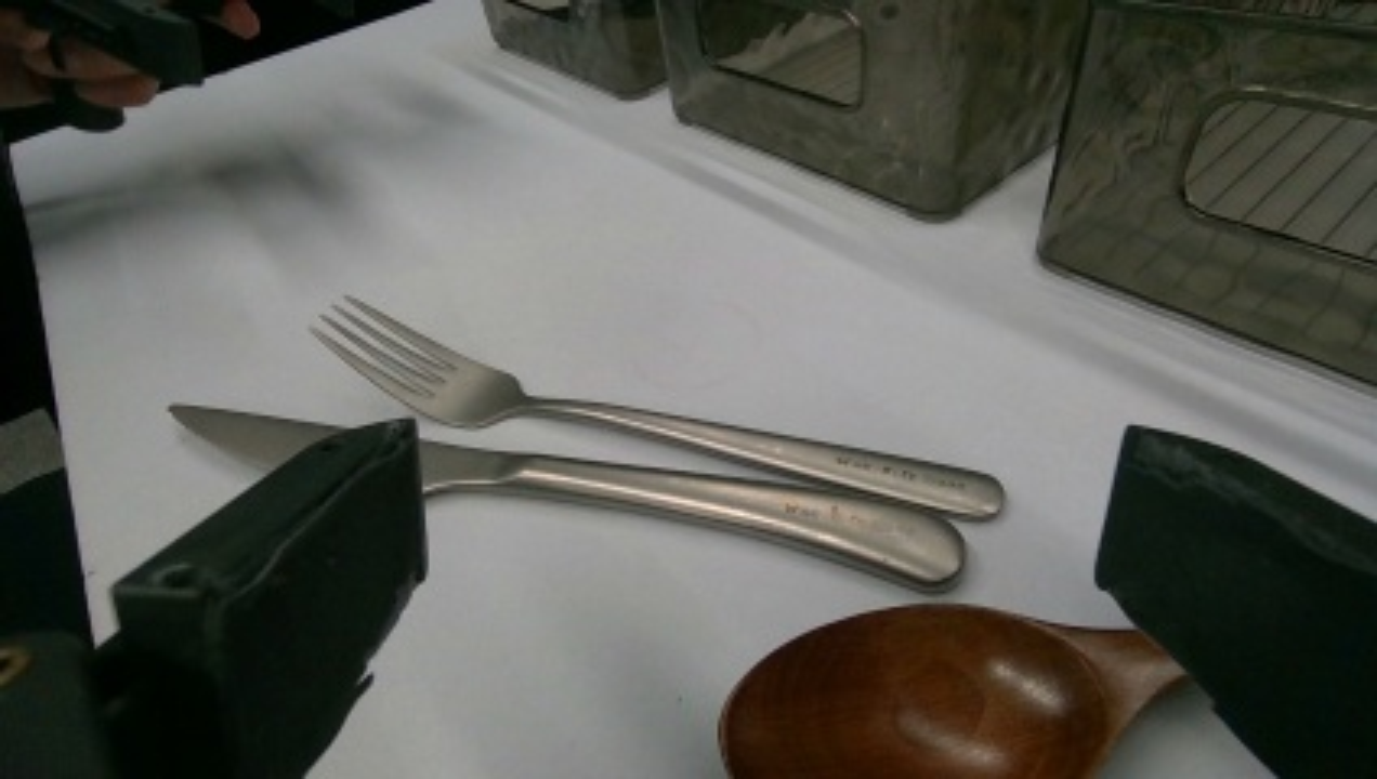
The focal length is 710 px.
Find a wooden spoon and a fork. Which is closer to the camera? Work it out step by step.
Wooden spoon: pixel (956, 689), depth ≈ 12.7 cm
Fork: pixel (651, 420), depth ≈ 19.0 cm
Comparison: 12.7 < 19.0
Closer to the camera: wooden spoon
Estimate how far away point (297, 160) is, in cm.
36.2
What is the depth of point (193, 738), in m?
0.054
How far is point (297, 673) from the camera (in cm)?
6.2
